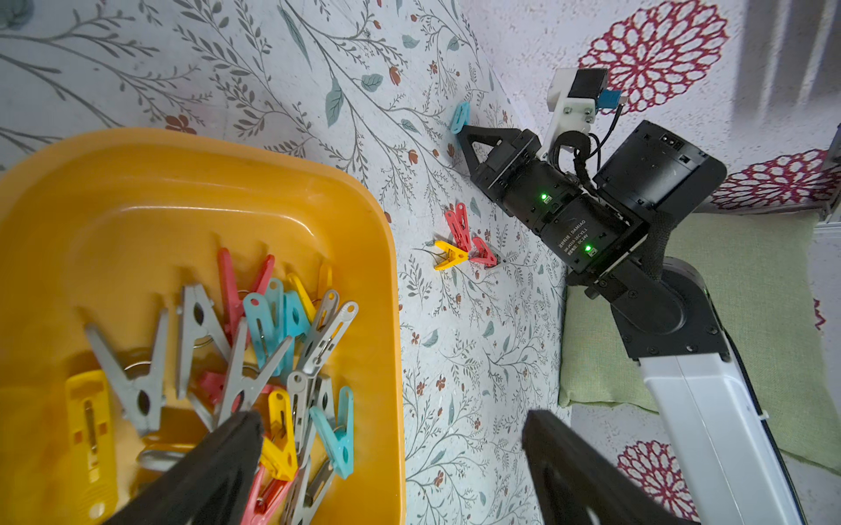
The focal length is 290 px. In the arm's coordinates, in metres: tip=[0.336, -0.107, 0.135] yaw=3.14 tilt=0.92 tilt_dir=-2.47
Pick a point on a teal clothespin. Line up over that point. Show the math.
Teal clothespin: pixel (337, 438)
Going straight down, the gripper lands at: (266, 360)
Error right in the picture ≈ 0.050 m
Error up in the picture ≈ -0.061 m
Picture right, in the arm's axes = (cos(yaw), sin(yaw)) = (cos(3.14), sin(3.14)) = (-1.000, 0.002)
Picture up, in the arm's axes = (-sin(yaw), cos(yaw)) = (-0.002, -1.000)
Move = error right * picture right + error up * picture up = 0.050 * (-1.000, 0.002) + (-0.061) * (-0.002, -1.000) = (-0.050, 0.061) m
New position = tip + move = (0.336, -0.107) + (-0.050, 0.061) = (0.286, -0.046) m
Length of the move = sqrt((-0.050)^2 + 0.061^2) = 0.079 m
Lined up before the move (within 0.02 m)? 0.079 >= 0.02, so no
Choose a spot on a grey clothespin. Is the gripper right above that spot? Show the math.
Grey clothespin: pixel (138, 392)
Going straight down, the gripper lands at: (266, 360)
Error right in the picture ≈ -0.055 m
Error up in the picture ≈ -0.006 m
Picture right, in the arm's axes = (cos(yaw), sin(yaw)) = (cos(3.14), sin(3.14)) = (-1.000, 0.002)
Picture up, in the arm's axes = (-sin(yaw), cos(yaw)) = (-0.002, -1.000)
Move = error right * picture right + error up * picture up = -0.055 * (-1.000, 0.002) + (-0.006) * (-0.002, -1.000) = (0.055, 0.006) m
New position = tip + move = (0.336, -0.107) + (0.055, 0.006) = (0.391, -0.101) m
Length of the move = sqrt(0.055^2 + 0.006^2) = 0.055 m
Lined up (within 0.02 m)? 0.055 >= 0.02, so no
